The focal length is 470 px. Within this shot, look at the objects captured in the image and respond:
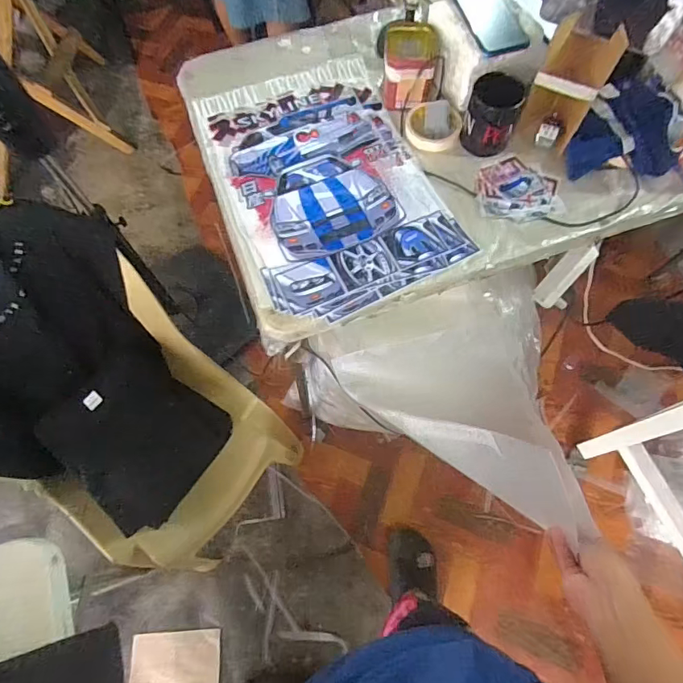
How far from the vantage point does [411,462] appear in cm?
139.1

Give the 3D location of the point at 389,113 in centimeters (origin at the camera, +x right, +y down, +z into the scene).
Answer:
(8.7, -41.4, 84.4)

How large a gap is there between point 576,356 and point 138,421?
135.1cm

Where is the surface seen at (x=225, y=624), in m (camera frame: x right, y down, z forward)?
(-0.311, 0.761, 1.251)

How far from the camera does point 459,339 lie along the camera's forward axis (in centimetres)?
71.3

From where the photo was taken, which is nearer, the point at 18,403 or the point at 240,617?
the point at 18,403

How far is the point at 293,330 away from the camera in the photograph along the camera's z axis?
0.694m

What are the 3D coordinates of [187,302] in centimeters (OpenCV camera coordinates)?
(-48.6, -12.3, 146.5)

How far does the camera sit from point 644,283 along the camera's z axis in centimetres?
167.6

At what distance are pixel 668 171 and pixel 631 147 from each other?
0.273 feet

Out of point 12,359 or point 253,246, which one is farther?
point 12,359

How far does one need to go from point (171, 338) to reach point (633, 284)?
64.61 inches

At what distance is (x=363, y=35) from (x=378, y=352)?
0.654 metres

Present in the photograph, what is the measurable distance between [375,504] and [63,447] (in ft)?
2.781

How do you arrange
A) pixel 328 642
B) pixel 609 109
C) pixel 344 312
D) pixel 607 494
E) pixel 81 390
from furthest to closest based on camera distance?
pixel 607 494 → pixel 328 642 → pixel 81 390 → pixel 609 109 → pixel 344 312

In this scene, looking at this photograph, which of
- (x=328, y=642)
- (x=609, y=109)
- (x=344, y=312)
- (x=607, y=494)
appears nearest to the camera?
(x=344, y=312)

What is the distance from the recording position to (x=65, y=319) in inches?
33.70

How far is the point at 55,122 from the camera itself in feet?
6.393

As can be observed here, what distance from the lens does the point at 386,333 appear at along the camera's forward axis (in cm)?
119.1

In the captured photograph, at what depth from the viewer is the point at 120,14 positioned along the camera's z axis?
2.060 metres

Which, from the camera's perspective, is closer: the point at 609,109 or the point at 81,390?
the point at 609,109

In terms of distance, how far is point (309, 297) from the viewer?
0.702m

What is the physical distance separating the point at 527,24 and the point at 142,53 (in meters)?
1.966
